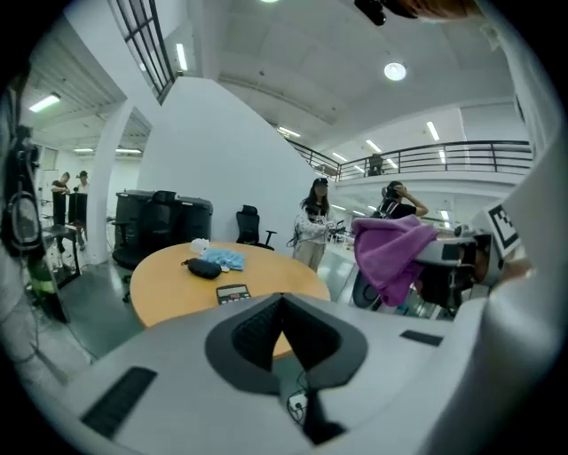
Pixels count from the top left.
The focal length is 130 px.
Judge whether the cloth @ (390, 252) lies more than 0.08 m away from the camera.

Yes

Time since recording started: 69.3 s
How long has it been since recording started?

69.3 seconds

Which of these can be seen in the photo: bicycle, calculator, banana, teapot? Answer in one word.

Calculator

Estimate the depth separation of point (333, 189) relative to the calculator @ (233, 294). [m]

Approximately 4.98 m

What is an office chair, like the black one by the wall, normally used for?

It is used for sitting on, usually while working at a desk or table.

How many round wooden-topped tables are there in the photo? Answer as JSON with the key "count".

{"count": 1}

